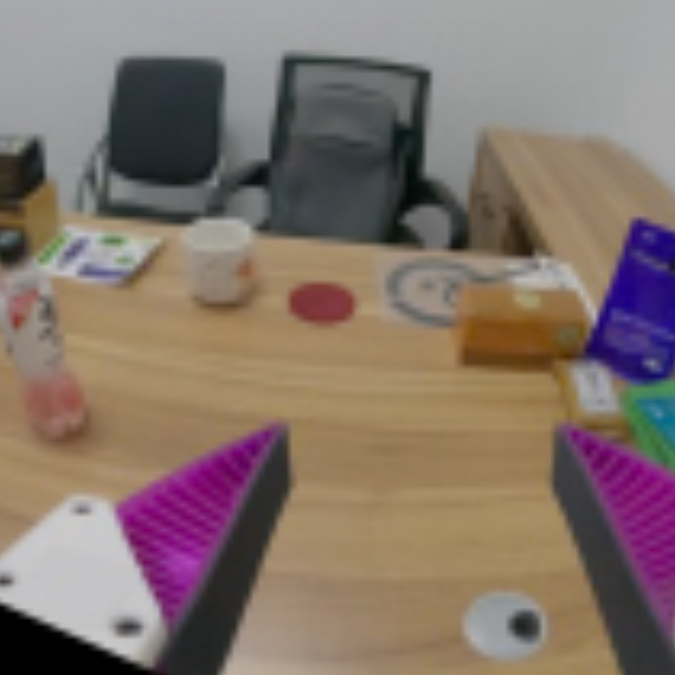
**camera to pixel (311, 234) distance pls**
1.38 m.

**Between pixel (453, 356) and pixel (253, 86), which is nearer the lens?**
Pixel (453, 356).

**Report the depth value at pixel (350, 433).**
0.57 m.

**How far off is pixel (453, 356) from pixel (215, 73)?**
1.26 m.

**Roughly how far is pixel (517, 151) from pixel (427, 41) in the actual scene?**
0.61 m.

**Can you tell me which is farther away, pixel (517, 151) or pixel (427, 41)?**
Pixel (427, 41).

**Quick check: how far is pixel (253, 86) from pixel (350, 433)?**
1.55 m.

